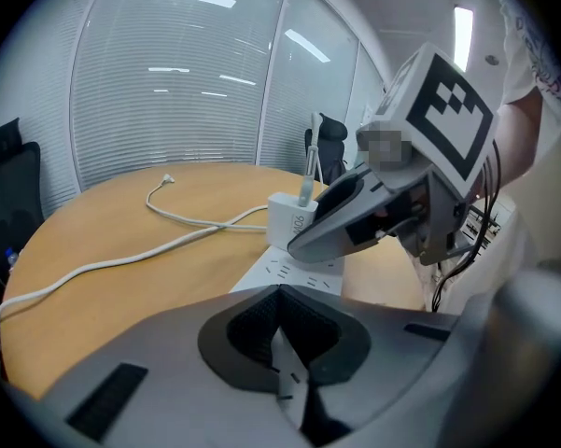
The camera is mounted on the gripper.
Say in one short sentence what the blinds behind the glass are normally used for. They are used to block light and give privacy.
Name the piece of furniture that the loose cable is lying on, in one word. Table
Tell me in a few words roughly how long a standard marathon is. About 42 kilometres
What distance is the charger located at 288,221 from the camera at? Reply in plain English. Along the camera's viewing axis, the charger located at 288,221 is 145mm out.
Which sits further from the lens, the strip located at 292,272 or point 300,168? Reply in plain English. Of point 300,168 and the strip located at 292,272, the one sitting further away is point 300,168.
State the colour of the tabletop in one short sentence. The tabletop is light brown.
